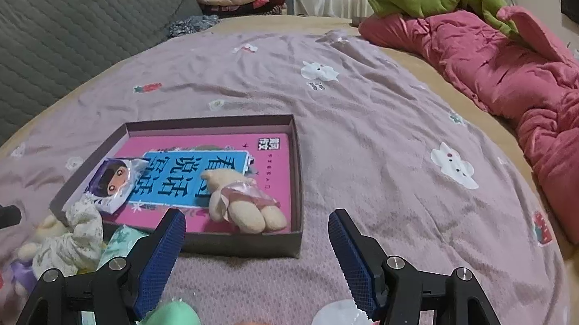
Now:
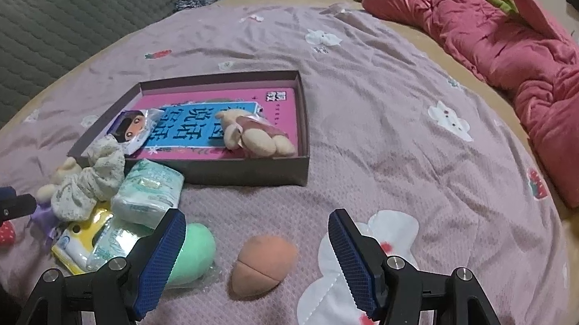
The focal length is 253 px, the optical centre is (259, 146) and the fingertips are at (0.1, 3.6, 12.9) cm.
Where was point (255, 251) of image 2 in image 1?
out of view
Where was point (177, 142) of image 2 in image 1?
[162, 199]
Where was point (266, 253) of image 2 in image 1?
out of view
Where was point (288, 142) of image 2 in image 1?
[279, 214]
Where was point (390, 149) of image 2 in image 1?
[391, 207]
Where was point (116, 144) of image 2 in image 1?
[94, 210]
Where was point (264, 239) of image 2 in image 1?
out of view
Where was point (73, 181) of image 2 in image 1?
[52, 248]
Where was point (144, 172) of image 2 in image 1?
[124, 246]
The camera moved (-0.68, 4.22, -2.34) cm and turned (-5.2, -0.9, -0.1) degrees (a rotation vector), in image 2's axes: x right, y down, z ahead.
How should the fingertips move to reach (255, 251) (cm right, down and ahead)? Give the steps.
Same point in image 1: out of view, so can't triangulate
Depth ≈ 16.4 cm
Right of the camera ≈ -0.3 cm
Down from the camera ≈ 7.3 cm
From the fingertips = (right, down, depth) - fingertips = (-0.3, 7.3, 16.4) - (0.1, 3.6, 12.9) = (-0.4, 3.7, 3.5) cm
Between the fingers? no
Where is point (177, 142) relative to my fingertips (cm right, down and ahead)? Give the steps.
Same point in image 1: (162, 199)
Lens distortion: too large to triangulate
Depth ≈ 30.8 cm
Right of the camera ≈ -10.3 cm
Down from the camera ≈ -0.5 cm
From the fingertips = (right, down, depth) - fingertips = (-10.3, -0.5, 30.8) - (0.1, 3.6, 12.9) = (-10.4, -4.1, 17.9) cm
Between the fingers? no
